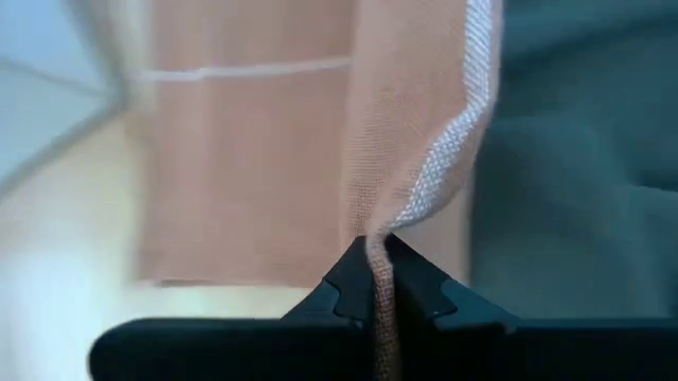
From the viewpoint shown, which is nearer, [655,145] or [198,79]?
[655,145]

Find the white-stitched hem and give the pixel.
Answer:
(440,168)

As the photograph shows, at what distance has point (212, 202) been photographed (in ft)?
0.76

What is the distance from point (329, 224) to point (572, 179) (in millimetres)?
136

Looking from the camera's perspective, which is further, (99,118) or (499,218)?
(99,118)

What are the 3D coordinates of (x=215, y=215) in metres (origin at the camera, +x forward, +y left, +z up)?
(0.230, 0.085, -0.014)

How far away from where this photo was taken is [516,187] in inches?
7.32

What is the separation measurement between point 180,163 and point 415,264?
20.5 centimetres

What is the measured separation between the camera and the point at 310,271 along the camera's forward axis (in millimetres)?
216

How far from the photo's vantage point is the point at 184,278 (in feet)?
0.76

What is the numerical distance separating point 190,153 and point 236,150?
1.38 inches

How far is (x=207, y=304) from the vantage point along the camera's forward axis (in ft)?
0.74

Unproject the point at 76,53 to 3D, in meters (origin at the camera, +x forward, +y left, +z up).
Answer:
(0.257, 0.201, 0.107)

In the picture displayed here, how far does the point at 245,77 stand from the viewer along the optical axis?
23.3 cm

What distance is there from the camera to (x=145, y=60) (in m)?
0.25

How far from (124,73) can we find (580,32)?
29.4 centimetres

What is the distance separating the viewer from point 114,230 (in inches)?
9.59

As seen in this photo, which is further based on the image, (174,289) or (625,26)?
(174,289)
